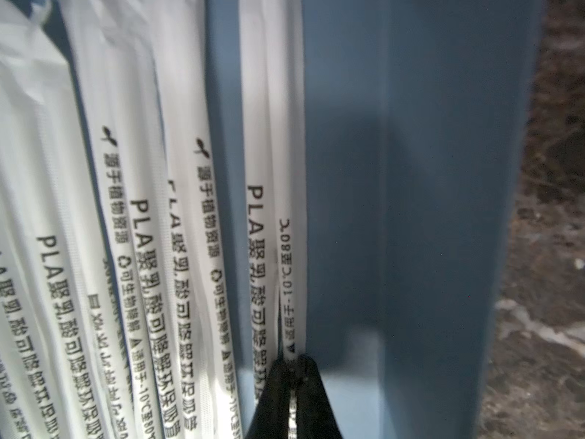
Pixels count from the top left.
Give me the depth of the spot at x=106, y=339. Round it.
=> That's 9 cm.
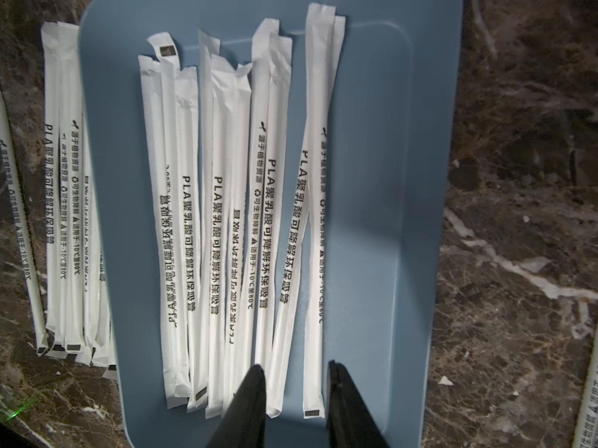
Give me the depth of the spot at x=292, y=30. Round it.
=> That's 14 cm.
